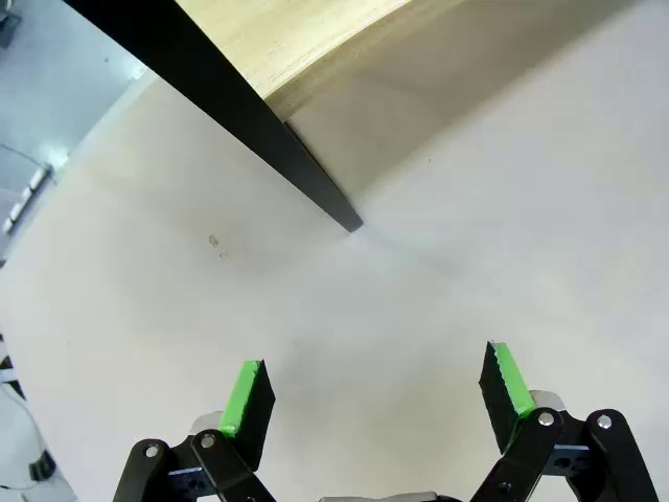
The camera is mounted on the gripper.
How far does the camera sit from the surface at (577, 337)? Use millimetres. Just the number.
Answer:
212
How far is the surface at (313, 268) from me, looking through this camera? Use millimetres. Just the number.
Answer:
253
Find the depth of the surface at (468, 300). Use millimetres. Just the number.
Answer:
230
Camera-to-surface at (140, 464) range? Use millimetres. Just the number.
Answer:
81
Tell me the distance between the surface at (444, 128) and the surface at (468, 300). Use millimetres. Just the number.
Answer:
117
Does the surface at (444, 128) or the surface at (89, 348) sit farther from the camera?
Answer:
surface at (89, 348)
